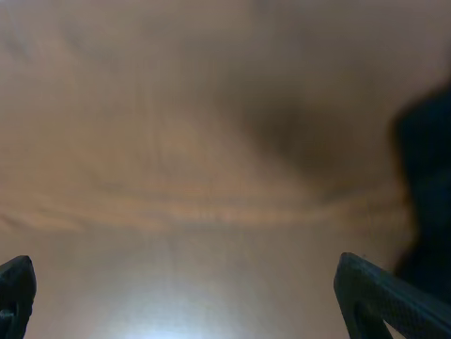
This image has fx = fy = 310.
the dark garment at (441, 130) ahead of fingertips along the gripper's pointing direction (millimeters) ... 190
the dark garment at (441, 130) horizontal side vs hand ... right
